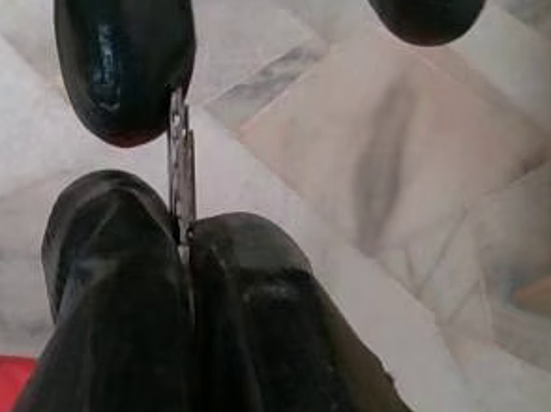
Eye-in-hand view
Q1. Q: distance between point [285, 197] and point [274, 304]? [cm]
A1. 82.9 cm

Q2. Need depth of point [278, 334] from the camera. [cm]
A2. 6.7 cm

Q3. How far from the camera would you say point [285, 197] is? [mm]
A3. 899 mm

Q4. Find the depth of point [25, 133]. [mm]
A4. 838 mm

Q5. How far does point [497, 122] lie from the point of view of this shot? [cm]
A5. 100.3 cm

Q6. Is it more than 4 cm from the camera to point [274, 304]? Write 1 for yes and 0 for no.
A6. 1

